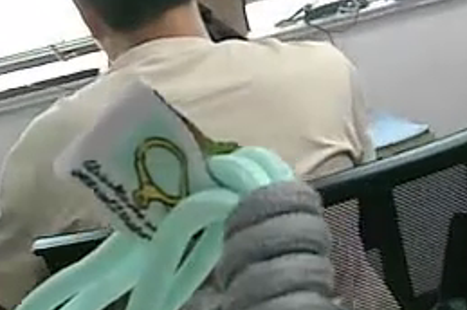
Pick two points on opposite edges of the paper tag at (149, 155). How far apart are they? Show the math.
Actual span ≈ 2.4 cm
Endpoints: (103, 208), (183, 118)
Apparent span = √((183 − 103)² + (208 − 118)²) = 120 px
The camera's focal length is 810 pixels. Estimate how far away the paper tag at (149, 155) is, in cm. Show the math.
Distance = focal length × actual span ÷ apparent span = 810 × 2.4 ÷ 120 = 16.2 cm
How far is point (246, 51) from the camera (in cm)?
101.4
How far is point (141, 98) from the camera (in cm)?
15.5
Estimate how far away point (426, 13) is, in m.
2.36
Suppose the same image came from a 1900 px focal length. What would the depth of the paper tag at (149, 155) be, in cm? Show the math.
Distance = focal length × actual span ÷ apparent span = 1900 × 2.4 ÷ 120 = 38.0 cm
